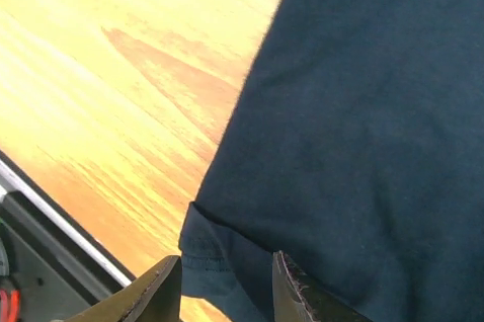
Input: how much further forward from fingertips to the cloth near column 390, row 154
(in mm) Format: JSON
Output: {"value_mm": 41}
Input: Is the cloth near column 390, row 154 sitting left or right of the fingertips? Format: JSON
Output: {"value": "right"}
